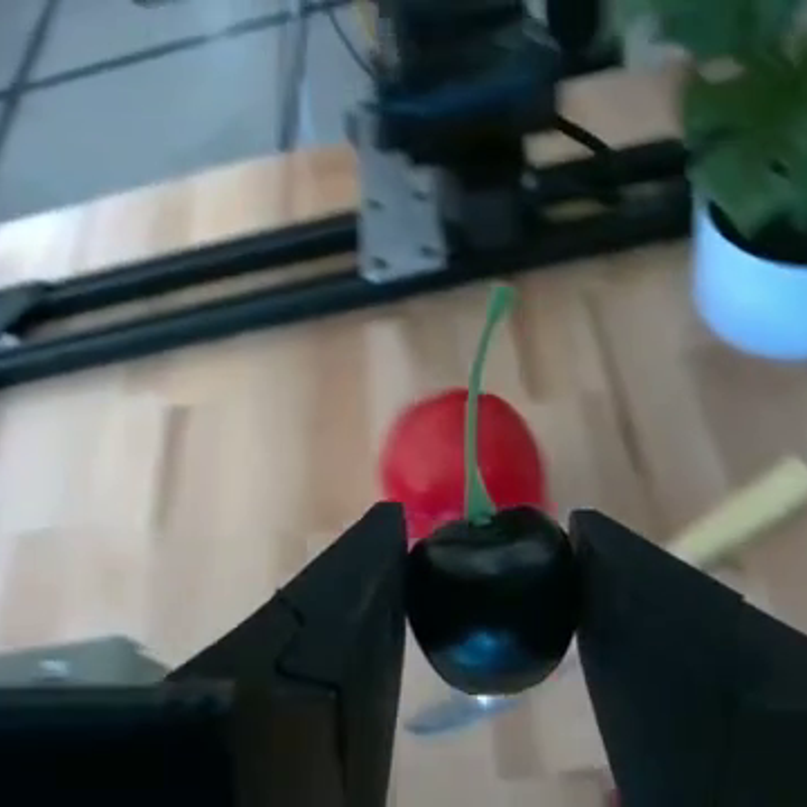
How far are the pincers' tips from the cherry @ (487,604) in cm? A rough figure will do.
2 cm
